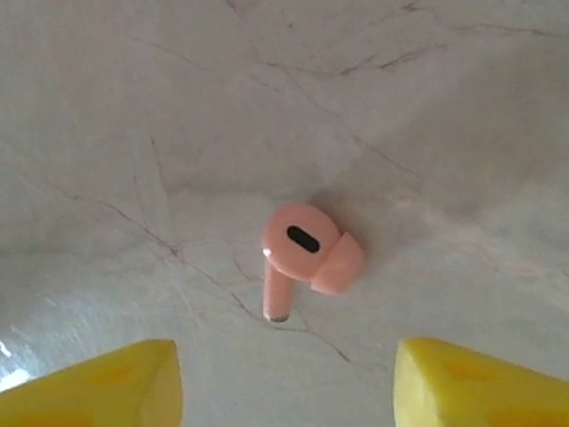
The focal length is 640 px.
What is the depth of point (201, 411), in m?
0.18
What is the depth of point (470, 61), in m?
0.12
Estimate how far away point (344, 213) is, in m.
0.14
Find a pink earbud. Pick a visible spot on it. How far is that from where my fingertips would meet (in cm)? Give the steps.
Where the fingertips would meet: pixel (285, 372), depth ≈ 9.3 cm
Pink earbud: pixel (306, 246), depth ≈ 13.1 cm
Ahead = object depth − fingertip depth = 13.1 − 9.3 = 3.8 cm
Right of the fingertips ≈ 0.5 cm
Down from the fingertips ≈ -1.1 cm
Distance = √(ahead² + right² + down²) = √(3.8² + 0.5² + (-1.1)²) = 4.0 cm
